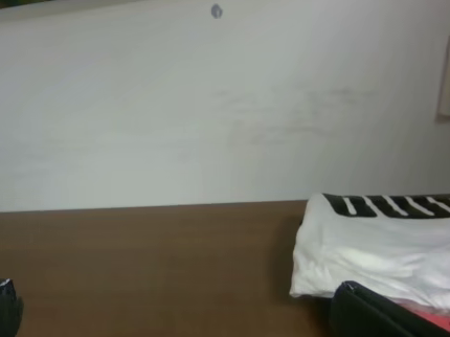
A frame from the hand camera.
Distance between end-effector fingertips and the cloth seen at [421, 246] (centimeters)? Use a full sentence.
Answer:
The distance separating the cloth seen at [421, 246] from the fingertips is 36 cm.
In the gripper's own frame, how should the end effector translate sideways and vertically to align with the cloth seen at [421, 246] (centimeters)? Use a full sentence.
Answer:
To line the gripper up with the cloth seen at [421, 246] in its own frame, it should move 25 cm to the right and 14 cm down.
